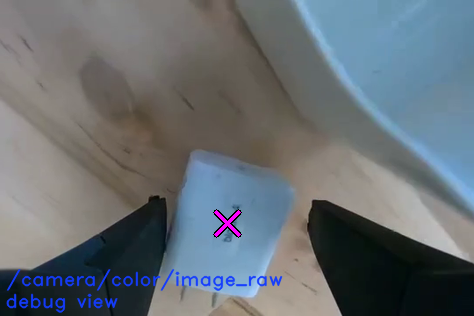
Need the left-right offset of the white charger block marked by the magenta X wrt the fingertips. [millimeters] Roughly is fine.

6 millimeters left

